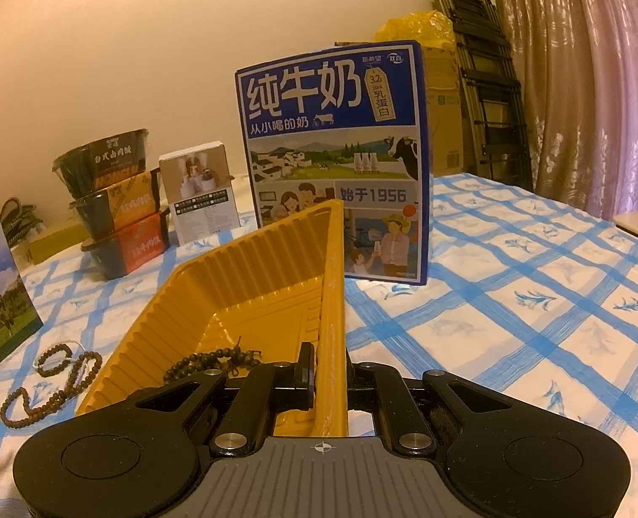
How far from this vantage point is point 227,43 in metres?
0.941

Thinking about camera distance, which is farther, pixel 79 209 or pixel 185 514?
pixel 79 209

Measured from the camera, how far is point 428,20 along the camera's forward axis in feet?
3.055

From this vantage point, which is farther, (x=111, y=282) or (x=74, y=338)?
(x=111, y=282)

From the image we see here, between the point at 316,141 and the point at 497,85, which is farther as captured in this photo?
the point at 497,85

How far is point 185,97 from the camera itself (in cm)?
96.6

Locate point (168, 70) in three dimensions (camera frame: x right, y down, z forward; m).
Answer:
(-0.547, -0.697, 0.902)

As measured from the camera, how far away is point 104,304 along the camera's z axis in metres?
0.398

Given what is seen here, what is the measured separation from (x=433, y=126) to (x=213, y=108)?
30.10 inches

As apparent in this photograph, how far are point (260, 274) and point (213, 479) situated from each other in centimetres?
25.8

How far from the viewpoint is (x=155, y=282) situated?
1.460ft

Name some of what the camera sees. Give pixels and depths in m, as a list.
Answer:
- yellow tray (248, 286): 0.302 m

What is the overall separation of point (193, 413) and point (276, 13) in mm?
1345

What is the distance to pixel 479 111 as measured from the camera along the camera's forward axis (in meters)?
1.196

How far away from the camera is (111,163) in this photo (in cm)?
44.9

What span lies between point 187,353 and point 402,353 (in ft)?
0.623

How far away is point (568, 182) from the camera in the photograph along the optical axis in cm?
119.9

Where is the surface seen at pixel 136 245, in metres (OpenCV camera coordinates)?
(-0.341, -0.029, 0.519)
